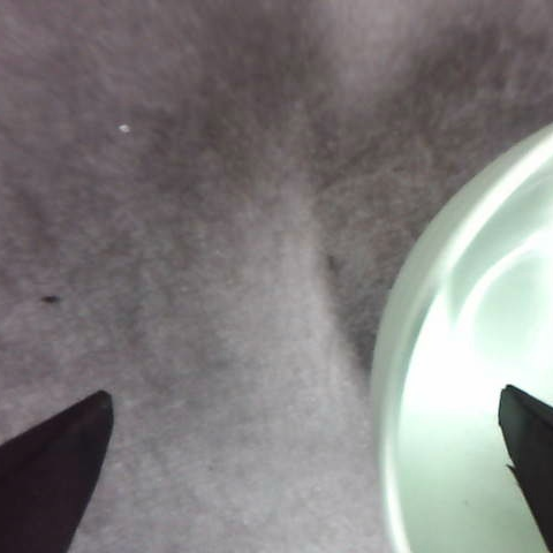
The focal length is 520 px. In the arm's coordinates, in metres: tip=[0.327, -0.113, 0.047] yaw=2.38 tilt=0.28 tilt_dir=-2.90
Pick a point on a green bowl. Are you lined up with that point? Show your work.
Green bowl: pixel (531, 287)
Spot straight below the gripper: (297, 370)
Error right in the image ≈ 0.067 m
Error up in the image ≈ 0.022 m
Image right, in the arm's axes = (cos(yaw), sin(yaw)) = (cos(2.38), sin(2.38)) = (-0.724, 0.690)
Image up, in the arm's axes = (-sin(yaw), cos(yaw)) = (-0.690, -0.724)
Move = error right * image right + error up * image up = 0.067 * (-0.724, 0.690) + 0.022 * (-0.690, -0.724) = (-0.064, 0.030) m
New position = tip + move = (0.327, -0.113) + (-0.064, 0.030) = (0.263, -0.083) m
Distance to move = sqrt((-0.064)^2 + 0.030^2) = 0.071 m
Lined up (within 0.02 m)? 0.071 >= 0.02, so no
